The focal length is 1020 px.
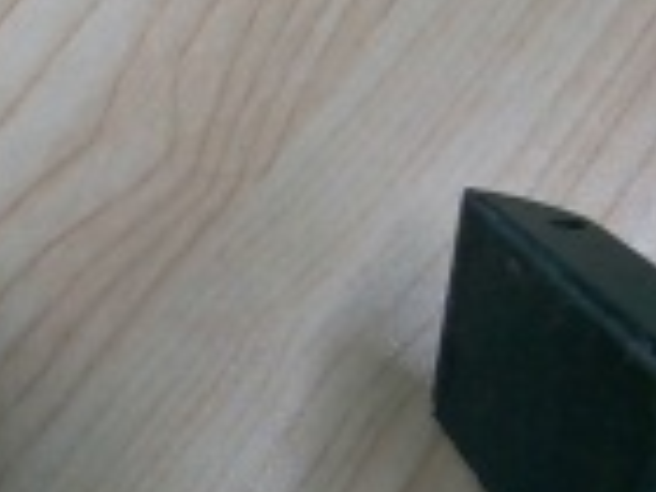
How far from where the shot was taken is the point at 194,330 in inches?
4.37

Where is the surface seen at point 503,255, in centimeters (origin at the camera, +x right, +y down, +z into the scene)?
(1.4, 0.1, 9.1)

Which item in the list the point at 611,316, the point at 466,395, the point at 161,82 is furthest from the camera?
the point at 161,82

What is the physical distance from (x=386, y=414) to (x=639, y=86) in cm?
5.8

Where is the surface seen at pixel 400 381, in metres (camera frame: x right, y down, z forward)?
(0.007, 0.015, 0.113)

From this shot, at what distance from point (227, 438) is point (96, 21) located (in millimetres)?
57

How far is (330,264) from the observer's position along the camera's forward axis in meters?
0.12

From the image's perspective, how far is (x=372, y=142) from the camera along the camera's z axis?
128mm

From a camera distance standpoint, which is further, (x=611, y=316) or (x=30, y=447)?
(x=30, y=447)

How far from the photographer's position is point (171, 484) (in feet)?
0.34

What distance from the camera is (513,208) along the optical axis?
0.311ft

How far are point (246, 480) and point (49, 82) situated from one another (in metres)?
0.05

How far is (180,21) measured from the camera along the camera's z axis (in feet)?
0.43

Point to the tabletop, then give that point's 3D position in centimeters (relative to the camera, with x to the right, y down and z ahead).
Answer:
(231, 39), at (-1.3, -2.6, 13.1)

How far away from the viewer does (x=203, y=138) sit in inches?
4.86

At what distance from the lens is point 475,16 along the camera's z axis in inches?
5.55

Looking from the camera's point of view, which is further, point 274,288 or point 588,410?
point 274,288
